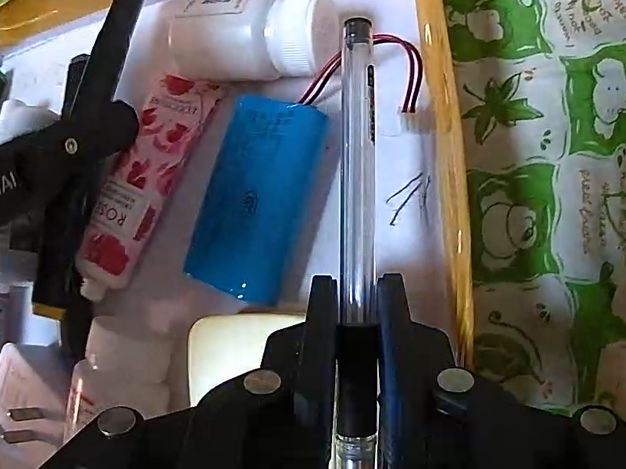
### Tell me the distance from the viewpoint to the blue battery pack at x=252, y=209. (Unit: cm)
Roughly 14.5 cm from the viewpoint.

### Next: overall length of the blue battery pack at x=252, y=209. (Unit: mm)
Best guess, 64 mm.

